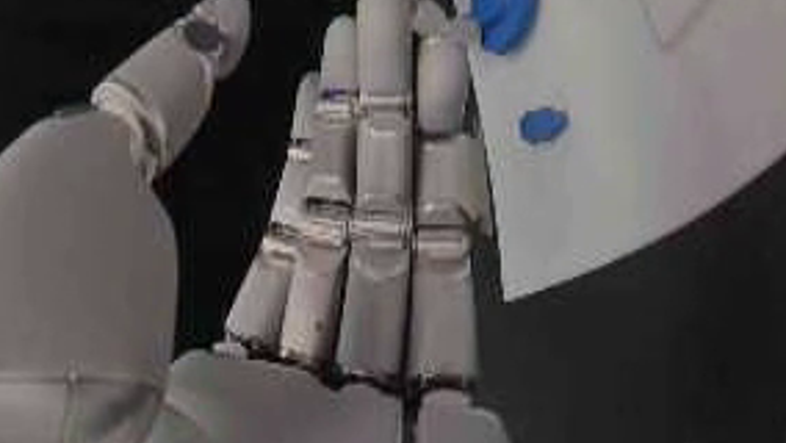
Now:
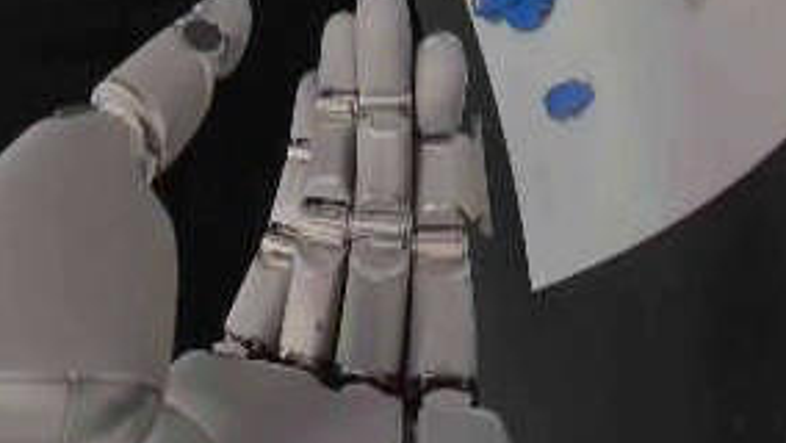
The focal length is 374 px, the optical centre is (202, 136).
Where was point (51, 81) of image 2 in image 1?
[54, 66]
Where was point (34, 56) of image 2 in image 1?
[40, 41]
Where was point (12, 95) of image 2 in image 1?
[16, 77]
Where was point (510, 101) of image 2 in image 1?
[490, 121]
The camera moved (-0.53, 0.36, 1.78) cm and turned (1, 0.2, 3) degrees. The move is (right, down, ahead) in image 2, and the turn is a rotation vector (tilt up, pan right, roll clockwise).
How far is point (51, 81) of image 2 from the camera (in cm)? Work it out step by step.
In image 1: (54, 66)
Lens distortion: too large to triangulate
Depth by eye ~ 87.2 cm
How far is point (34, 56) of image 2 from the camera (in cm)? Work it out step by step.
In image 1: (40, 41)
Lens distortion: too large to triangulate
Depth by eye ~ 92.1 cm
